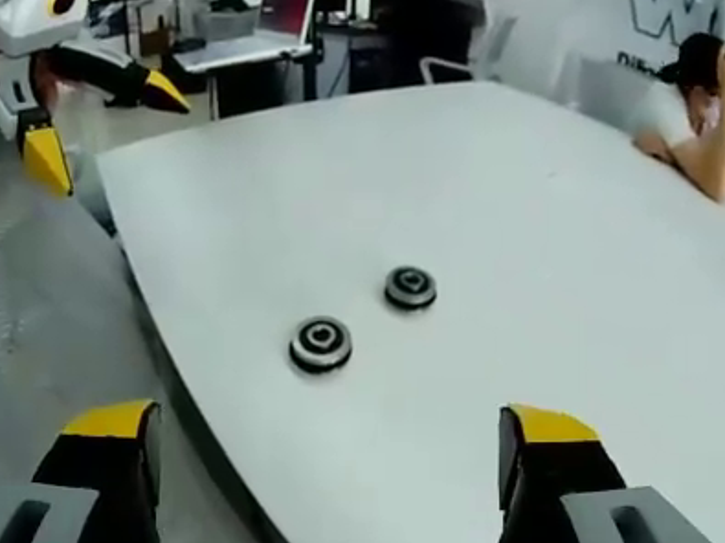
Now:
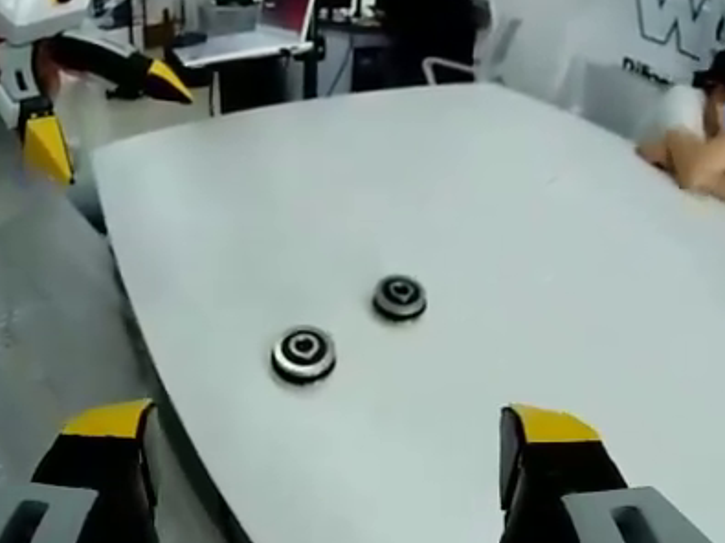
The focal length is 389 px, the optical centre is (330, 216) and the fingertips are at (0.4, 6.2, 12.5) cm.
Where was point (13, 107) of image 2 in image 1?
[12, 119]
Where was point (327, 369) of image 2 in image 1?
[344, 358]
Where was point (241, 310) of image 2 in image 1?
[255, 305]
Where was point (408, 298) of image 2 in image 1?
[419, 287]
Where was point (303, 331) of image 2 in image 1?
[320, 321]
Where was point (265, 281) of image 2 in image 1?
[277, 276]
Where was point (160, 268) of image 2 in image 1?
[171, 268]
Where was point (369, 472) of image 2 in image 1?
[388, 457]
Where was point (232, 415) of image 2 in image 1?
[252, 406]
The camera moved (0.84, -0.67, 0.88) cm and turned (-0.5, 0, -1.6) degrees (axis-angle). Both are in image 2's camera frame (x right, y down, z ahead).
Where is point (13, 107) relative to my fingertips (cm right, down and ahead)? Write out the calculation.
In image 1: (12, 119)
Lens distortion: too large to triangulate
Depth ≈ 18.0 cm
Right of the camera ≈ -20.2 cm
Down from the camera ≈ -7.0 cm
Offset = (right, down, depth) − fingertips = (-20.2, -7.0, 18.0) − (0.4, 6.2, 12.5) = (-20.6, -13.2, 5.5) cm
Between the fingers? no
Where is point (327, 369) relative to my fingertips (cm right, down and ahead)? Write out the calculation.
In image 1: (344, 358)
Lens distortion: too large to triangulate
Depth ≈ 24.3 cm
Right of the camera ≈ -0.2 cm
Down from the camera ≈ 10.1 cm
Offset = (right, down, depth) − fingertips = (-0.2, 10.1, 24.3) − (0.4, 6.2, 12.5) = (-0.6, 3.9, 11.8) cm
Between the fingers? no
